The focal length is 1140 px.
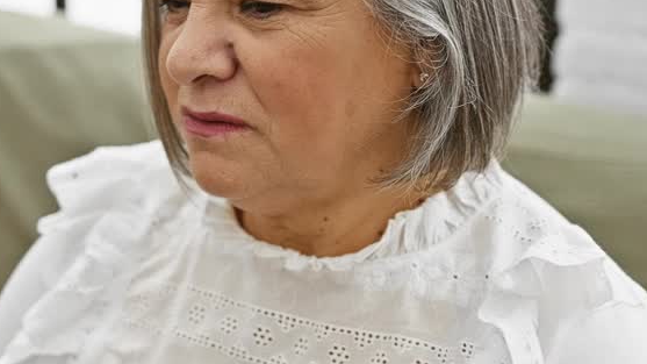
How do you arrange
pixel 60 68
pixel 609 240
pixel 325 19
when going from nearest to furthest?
pixel 325 19
pixel 609 240
pixel 60 68

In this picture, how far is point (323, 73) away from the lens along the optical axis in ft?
2.84

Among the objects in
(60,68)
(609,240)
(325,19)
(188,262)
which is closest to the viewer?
(325,19)

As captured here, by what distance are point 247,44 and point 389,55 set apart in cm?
11

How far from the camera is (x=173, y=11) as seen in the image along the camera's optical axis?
0.94 metres

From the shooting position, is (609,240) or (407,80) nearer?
(407,80)

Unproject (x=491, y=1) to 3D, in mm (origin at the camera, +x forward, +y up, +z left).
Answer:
(923, 143, -134)

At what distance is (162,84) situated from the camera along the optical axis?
1014 mm

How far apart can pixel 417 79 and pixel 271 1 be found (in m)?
0.13

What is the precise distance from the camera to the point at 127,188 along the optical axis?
1.14 m

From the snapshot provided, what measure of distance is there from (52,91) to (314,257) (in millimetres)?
832

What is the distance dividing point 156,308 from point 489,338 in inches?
12.6

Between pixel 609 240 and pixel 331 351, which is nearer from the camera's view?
pixel 331 351

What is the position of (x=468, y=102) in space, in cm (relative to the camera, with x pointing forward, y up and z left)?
(93, 6, -12)

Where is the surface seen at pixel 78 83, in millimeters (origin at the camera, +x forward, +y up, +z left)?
(1693, 148, 367)

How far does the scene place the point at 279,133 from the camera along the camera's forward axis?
0.88 meters

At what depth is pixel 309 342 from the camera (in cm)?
98

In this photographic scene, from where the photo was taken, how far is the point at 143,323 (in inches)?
41.5

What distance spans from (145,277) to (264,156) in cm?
26

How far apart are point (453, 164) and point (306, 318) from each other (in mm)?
186

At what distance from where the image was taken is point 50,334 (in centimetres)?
107

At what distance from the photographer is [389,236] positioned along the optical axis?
0.98 m

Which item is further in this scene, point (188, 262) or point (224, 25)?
point (188, 262)
